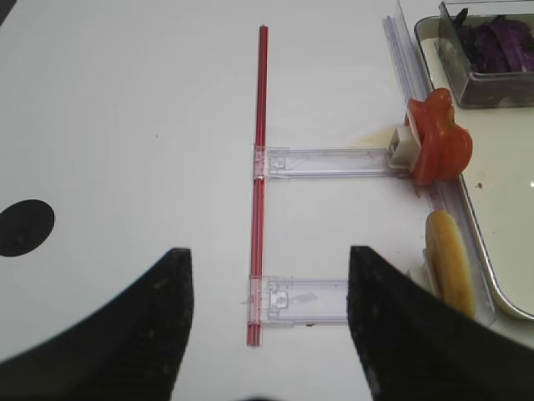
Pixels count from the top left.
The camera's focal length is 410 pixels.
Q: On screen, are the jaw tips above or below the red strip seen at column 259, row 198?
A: below
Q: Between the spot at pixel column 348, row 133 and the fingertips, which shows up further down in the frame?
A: the fingertips
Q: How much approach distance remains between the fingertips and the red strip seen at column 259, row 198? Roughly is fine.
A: 10 inches
